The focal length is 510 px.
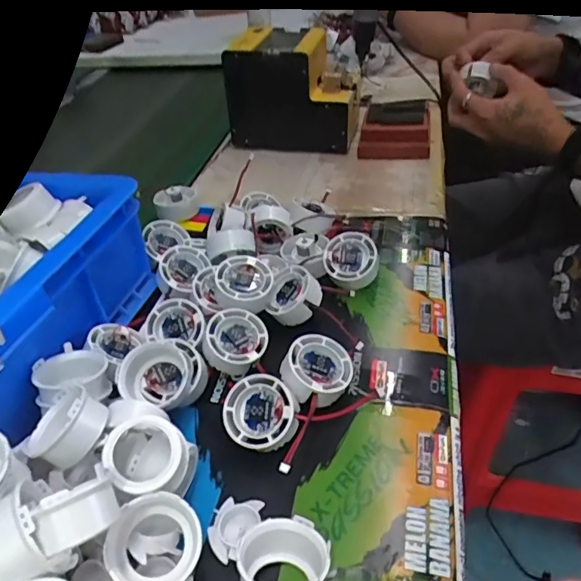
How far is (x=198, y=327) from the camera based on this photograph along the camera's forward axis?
0.463 meters

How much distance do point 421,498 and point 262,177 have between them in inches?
20.98

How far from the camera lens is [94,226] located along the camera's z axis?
0.442 m

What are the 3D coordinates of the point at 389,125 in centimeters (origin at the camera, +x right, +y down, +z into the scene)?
(14.6, -24.3, 75.5)

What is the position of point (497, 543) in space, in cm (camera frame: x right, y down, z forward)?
(40.5, 49.5, 100.3)

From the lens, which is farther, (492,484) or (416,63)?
(416,63)

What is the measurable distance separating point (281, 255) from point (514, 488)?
0.698 metres

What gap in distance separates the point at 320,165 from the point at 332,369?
42.9 cm

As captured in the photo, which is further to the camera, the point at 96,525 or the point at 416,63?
the point at 416,63

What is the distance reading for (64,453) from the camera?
1.124 ft

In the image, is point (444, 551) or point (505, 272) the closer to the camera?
point (444, 551)

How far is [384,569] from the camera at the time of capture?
31.7cm

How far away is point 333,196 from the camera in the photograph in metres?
0.693

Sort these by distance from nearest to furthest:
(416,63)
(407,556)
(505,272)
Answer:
1. (407,556)
2. (505,272)
3. (416,63)

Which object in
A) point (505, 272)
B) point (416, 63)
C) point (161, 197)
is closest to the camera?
point (161, 197)

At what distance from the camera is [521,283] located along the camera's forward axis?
72.0 cm

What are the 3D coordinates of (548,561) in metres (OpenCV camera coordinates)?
(0.496, 0.520, 0.985)

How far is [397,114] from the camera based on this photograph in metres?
0.786

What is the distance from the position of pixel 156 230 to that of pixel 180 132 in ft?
1.008

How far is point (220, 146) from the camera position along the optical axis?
80.9 cm

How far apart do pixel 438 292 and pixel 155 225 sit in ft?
1.025

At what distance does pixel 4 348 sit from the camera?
13.46 inches

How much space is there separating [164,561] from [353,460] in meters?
0.145
